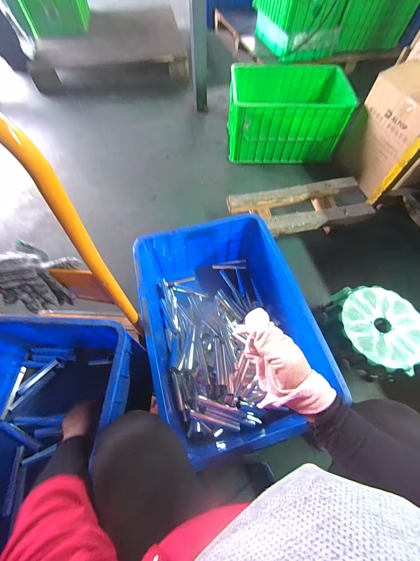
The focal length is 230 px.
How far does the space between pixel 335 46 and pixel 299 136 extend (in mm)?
1198

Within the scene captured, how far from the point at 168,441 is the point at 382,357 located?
2.108 feet

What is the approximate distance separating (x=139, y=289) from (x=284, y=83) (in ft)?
5.035

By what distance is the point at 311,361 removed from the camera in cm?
63.7

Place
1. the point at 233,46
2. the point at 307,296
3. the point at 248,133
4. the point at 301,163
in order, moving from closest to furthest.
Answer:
the point at 307,296
the point at 248,133
the point at 301,163
the point at 233,46

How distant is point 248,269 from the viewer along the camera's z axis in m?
0.930

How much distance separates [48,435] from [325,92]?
211.8cm

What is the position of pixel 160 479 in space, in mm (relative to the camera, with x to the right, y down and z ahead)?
(-82, 329, 381)

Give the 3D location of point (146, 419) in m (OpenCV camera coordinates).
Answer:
(-0.117, 0.254, 0.422)

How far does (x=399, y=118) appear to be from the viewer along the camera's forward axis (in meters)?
1.019

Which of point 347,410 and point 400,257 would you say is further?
point 400,257

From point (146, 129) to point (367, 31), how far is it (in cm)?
184.7

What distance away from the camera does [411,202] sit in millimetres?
1057

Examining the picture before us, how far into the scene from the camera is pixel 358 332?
0.706 m

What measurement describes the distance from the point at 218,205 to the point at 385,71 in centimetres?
95.2

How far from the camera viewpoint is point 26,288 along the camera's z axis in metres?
0.467

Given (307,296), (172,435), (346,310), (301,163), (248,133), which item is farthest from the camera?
(301,163)

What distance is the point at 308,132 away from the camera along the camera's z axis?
1.259 meters

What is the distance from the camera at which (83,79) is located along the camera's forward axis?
1.881m

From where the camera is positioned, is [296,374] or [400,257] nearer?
[296,374]

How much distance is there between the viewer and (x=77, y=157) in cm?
150.7

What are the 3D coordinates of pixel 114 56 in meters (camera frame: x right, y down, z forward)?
(-0.779, -1.825, 1.879)

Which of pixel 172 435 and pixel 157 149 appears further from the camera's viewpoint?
pixel 157 149
